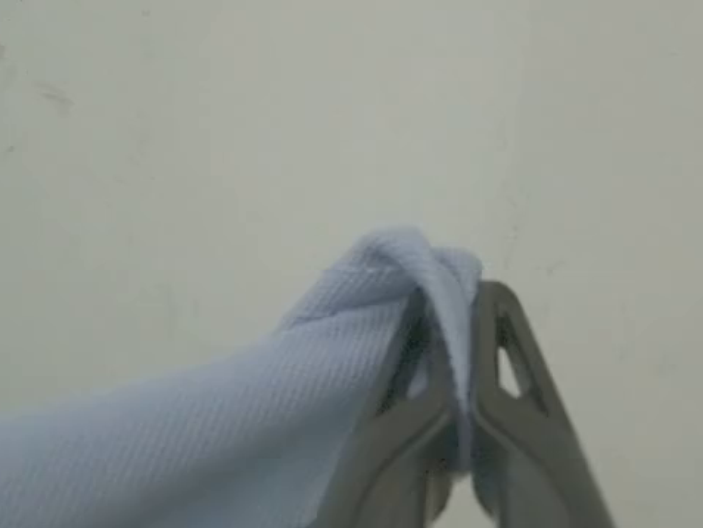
> Estimate, in the real 3D scene, the distance from the spot at pixel (105, 99) to the spot at pixel (199, 112).
0.058 m
> Distance of the spot at pixel (103, 3) from the lens?
0.449 m
> is the camera less than 0.6 m away from the spot at pixel (470, 105)
Yes
